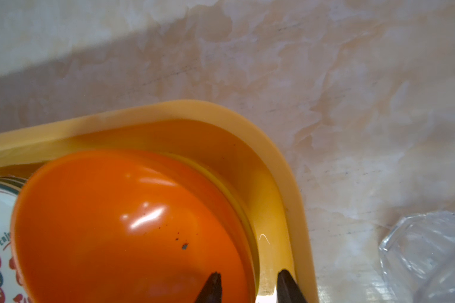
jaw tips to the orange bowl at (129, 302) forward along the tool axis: 1.2 centimeters
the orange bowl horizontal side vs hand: left
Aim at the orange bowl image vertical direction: down
